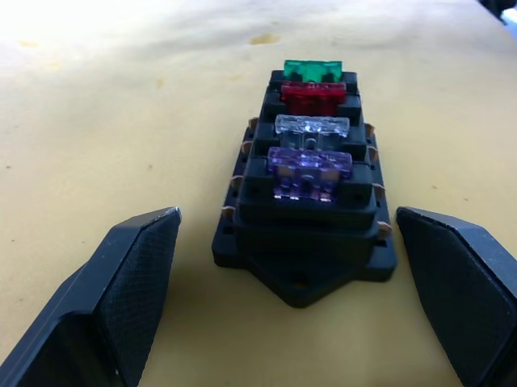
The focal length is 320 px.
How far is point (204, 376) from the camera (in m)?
0.076
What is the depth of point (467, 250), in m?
0.069
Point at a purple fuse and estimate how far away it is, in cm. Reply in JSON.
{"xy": [305, 173], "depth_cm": 8.3}
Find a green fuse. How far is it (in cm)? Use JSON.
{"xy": [311, 70], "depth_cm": 12.7}
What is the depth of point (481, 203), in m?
0.113
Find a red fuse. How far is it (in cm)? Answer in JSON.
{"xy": [305, 98], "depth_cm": 11.6}
